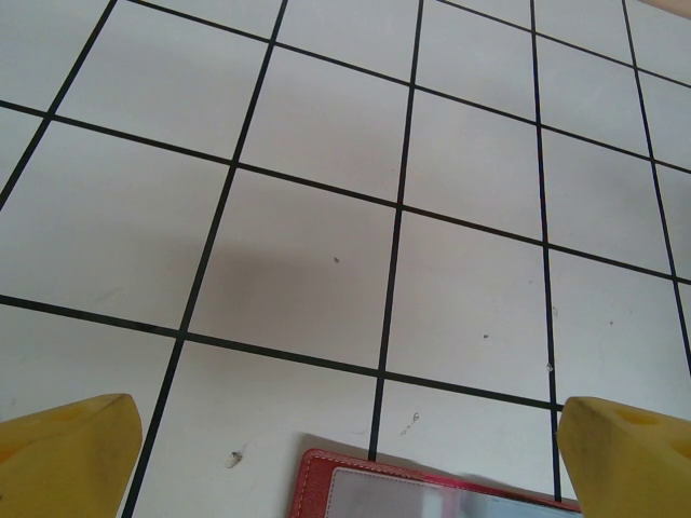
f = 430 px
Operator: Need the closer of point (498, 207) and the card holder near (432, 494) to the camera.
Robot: card holder near (432, 494)
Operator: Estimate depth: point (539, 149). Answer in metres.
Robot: 0.305
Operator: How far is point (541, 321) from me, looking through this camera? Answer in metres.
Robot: 0.251
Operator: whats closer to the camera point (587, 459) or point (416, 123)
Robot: point (587, 459)
